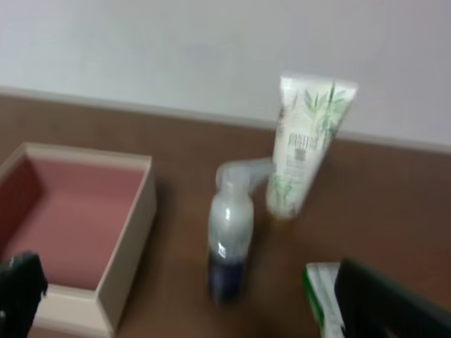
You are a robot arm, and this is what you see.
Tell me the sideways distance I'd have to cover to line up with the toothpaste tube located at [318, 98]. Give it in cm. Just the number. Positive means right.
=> 13.6
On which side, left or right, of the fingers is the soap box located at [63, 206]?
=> left
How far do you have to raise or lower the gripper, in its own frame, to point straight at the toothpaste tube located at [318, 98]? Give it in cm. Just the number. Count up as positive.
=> 0.6
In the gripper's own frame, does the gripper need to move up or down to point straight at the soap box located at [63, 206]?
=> down
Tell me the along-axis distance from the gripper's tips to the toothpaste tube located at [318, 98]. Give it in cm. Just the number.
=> 24.5
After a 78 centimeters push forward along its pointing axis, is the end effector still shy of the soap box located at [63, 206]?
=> No
